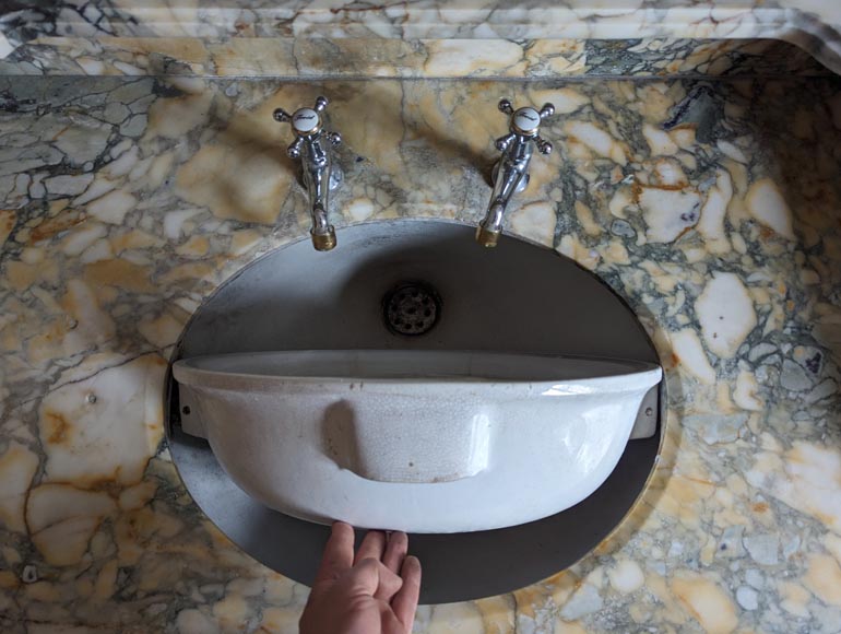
Q: Does the width of the cross-shaped tap handle located at (306, 126) exceed 20 mm?
A: Yes.
Q: What depth does the camera see the metal drain strainer located at (411, 308) at? Reply in plain English.
A: The distance from the camera to the metal drain strainer located at (411, 308) is 1030 mm.
Q: Give the true size of the white ceramic sink basin located at (415, 432) along its longest axis. Reply in plain English.
A: Judging from the image, the white ceramic sink basin located at (415, 432) is about 335 mm long.
Q: Let me know the depth of the second chrome tap located at (315, 165). Reply in plain English.
A: As far as I can tell, the second chrome tap located at (315, 165) is 793 mm from the camera.
Q: Set the gripper width for the metal drain strainer located at (411, 308): how wide is it? Reply in plain English.
A: To grasp the metal drain strainer located at (411, 308), the gripper must open about 58 mm.
